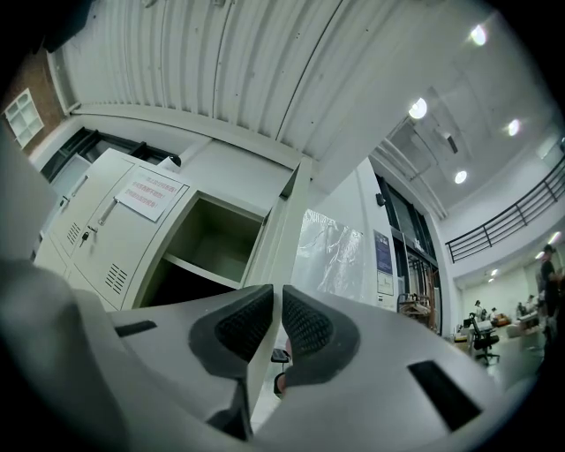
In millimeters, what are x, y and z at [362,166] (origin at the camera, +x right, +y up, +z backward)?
(1358, 945, -1943)

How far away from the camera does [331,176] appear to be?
1.119m

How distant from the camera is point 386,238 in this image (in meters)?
1.291

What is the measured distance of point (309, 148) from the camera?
120.6 cm

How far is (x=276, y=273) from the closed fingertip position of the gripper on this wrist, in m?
0.014

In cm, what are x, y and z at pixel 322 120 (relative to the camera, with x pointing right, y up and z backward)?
(35.3, 87.8, -95.3)

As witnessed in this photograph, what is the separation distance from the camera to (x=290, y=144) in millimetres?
1221

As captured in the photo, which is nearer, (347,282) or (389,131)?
(347,282)

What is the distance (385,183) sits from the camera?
2.614 meters

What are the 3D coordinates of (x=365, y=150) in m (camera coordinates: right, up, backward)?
(0.629, 0.544, -0.836)

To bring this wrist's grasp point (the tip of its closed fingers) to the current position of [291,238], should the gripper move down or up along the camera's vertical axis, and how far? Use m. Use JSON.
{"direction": "up", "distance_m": 0.037}

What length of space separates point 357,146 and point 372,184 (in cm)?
124.3

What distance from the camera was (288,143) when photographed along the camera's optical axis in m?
1.218

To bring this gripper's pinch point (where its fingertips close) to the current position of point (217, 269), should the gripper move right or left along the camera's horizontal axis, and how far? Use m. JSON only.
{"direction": "left", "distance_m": 0.317}

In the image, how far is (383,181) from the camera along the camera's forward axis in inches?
103.79

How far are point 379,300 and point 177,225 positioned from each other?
143.7cm

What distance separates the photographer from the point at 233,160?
1.103 m

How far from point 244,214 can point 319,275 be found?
320 mm

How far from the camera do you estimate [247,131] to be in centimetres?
115.7

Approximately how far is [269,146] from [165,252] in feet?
3.855

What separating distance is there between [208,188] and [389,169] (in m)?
3.760

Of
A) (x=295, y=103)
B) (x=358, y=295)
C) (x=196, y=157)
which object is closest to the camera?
(x=358, y=295)

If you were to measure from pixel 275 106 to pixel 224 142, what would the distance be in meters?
0.610

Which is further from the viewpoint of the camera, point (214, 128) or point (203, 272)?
point (214, 128)

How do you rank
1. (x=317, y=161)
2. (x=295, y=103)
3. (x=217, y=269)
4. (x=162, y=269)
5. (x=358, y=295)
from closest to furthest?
1. (x=162, y=269)
2. (x=358, y=295)
3. (x=217, y=269)
4. (x=295, y=103)
5. (x=317, y=161)

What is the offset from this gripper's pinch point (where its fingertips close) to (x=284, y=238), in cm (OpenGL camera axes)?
(1.0, 3.7, -2.6)
